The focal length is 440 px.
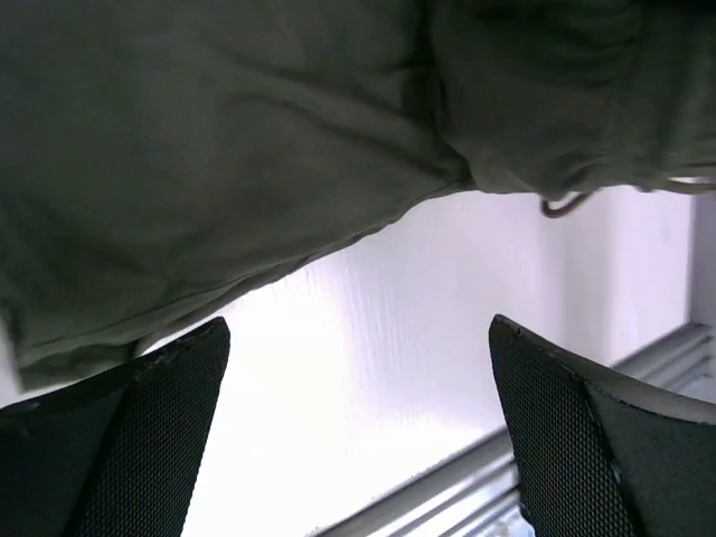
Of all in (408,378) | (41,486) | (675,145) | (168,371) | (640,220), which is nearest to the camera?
(41,486)

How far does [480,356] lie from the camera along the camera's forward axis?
1.216 ft

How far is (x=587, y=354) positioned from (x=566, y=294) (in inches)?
3.18

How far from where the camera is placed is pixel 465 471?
1.243 ft

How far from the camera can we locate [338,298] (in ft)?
0.958

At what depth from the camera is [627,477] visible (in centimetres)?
7.3

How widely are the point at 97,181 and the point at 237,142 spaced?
67 millimetres

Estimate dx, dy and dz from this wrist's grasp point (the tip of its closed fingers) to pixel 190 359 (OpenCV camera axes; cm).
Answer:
(-4.1, 0.5, -2.9)

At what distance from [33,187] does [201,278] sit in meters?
0.079

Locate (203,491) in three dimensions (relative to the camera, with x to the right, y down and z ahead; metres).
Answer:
(-0.086, 0.127, 0.264)

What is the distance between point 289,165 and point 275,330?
99 millimetres

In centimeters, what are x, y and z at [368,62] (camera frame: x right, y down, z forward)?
(1.1, -12.2, 25.5)

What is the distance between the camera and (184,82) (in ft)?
0.693

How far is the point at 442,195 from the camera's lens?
1.036 ft

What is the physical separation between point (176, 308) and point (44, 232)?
6.4cm

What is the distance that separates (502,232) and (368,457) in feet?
0.673

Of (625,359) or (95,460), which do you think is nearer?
(95,460)

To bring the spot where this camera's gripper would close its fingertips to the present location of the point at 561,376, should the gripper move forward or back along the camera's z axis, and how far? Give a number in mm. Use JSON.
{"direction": "back", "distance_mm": 53}

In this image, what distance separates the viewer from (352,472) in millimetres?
319

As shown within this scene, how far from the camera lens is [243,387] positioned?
26.7 cm

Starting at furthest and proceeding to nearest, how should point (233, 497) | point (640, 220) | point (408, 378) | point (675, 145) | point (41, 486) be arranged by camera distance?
1. point (640, 220)
2. point (408, 378)
3. point (233, 497)
4. point (675, 145)
5. point (41, 486)

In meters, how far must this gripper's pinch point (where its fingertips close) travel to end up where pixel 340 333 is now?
0.149

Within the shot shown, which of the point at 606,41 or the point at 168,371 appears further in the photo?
the point at 606,41

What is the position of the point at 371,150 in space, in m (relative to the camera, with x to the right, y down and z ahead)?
(0.013, -0.074, 0.264)

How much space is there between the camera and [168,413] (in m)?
0.107

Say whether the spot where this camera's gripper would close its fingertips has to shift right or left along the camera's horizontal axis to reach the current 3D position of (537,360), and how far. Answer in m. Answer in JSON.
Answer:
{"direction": "right", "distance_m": 0.048}

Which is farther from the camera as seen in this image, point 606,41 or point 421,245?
point 421,245
